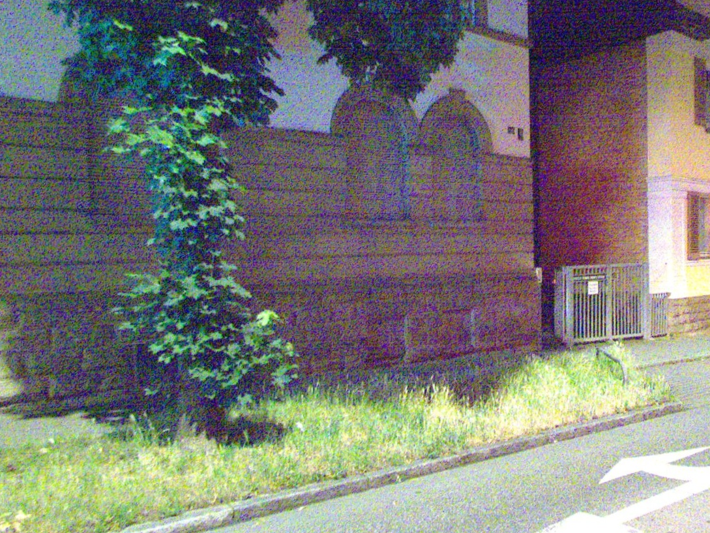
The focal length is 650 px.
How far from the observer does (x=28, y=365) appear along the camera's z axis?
692 cm

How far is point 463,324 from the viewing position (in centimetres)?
1037

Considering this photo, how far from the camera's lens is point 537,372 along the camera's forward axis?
7421mm

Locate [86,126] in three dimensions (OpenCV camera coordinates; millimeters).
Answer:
(-2861, -1445, 7403)

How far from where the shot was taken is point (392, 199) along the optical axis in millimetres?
9681

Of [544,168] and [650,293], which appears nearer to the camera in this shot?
[650,293]

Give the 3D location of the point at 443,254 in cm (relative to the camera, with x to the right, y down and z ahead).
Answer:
(140, -18, 1004)

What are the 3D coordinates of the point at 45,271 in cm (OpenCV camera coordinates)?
(-313, 5, 706)

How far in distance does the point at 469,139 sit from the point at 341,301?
359 cm

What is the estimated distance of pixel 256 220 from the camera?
8306 mm

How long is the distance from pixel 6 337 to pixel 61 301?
22.8 inches

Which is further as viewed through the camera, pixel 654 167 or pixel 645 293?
pixel 654 167

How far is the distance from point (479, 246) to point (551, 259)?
7.15 metres

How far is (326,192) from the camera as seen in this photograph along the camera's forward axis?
29.1 ft

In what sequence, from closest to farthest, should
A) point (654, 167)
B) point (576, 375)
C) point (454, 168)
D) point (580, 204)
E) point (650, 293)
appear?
point (576, 375) → point (454, 168) → point (650, 293) → point (654, 167) → point (580, 204)

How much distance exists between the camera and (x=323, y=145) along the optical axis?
8847 millimetres

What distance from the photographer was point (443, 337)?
9939 mm

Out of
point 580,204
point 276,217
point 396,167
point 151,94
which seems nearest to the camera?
point 151,94

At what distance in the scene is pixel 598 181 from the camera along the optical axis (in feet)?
51.0

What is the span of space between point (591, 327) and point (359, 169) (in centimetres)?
600

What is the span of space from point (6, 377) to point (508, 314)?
7.18 meters

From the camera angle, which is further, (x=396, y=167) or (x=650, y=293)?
(x=650, y=293)

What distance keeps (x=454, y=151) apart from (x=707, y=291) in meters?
8.43
